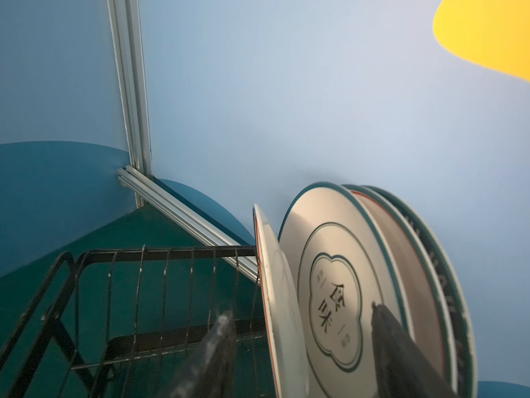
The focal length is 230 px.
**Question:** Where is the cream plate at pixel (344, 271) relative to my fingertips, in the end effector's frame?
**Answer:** right: 3.9 centimeters, down: 4.9 centimeters, forward: 7.4 centimeters

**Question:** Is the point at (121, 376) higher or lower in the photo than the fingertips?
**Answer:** lower

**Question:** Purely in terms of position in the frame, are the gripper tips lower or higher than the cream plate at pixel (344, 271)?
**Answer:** lower

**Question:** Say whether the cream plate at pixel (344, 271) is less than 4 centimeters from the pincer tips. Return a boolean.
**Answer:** false

